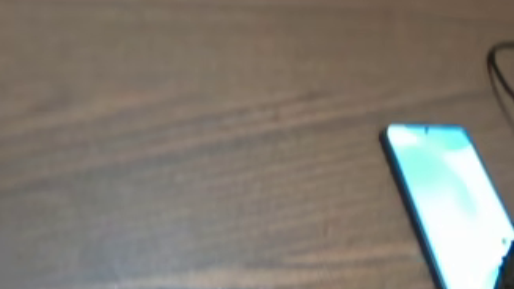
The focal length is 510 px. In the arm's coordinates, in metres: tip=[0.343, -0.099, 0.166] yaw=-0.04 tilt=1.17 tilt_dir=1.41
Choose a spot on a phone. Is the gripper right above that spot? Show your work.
Phone: pixel (458, 212)
Where the gripper would land: below the image
Error right in the image ≈ 0.218 m
Error up in the image ≈ 0.126 m
Image right, in the arm's axes = (cos(yaw), sin(yaw)) = (cos(-0.04), sin(-0.04)) = (0.999, -0.040)
Image up, in the arm's axes = (-sin(yaw), cos(yaw)) = (0.040, 0.999)
Move = error right · image right + error up · image up = 0.218 · (0.999, -0.040) + 0.126 · (0.040, 0.999) = (0.223, 0.117) m
Target = tip + move = (0.343, -0.099) + (0.223, 0.117) = (0.566, 0.018) m
Distance to move = √(0.223² + 0.117²) = 0.252 m
Lined up (within 0.02 m)? 0.252 ≥ 0.02, so no
